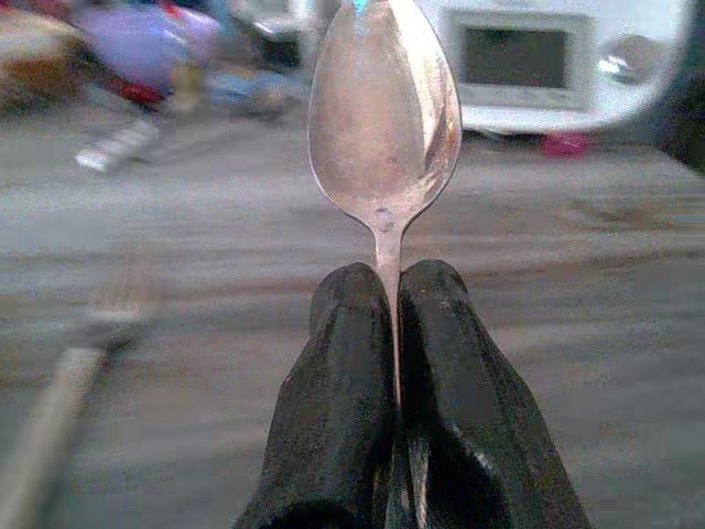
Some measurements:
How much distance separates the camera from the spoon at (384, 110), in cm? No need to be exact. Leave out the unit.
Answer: 12
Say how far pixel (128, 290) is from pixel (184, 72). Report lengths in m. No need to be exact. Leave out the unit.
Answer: 0.31
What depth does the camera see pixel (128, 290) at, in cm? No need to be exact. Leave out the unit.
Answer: 21
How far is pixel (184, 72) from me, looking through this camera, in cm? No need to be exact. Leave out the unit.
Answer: 44
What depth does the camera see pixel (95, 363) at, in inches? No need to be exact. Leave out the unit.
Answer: 7
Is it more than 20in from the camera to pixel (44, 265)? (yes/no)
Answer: no
